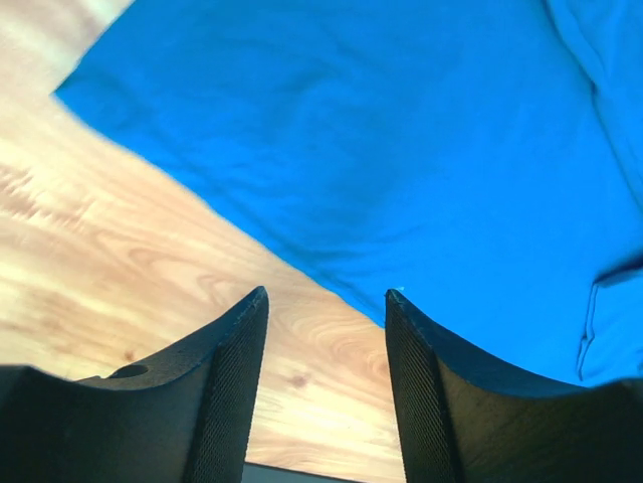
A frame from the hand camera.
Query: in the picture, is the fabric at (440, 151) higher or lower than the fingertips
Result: The fabric at (440, 151) is higher in the picture.
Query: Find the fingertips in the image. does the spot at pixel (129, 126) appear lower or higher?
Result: In the image, the spot at pixel (129, 126) appears higher than the fingertips.
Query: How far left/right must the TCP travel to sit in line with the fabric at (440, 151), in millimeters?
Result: 68 mm to the right or so.
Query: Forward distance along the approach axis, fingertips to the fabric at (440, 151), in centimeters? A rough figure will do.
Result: 11 cm or so.
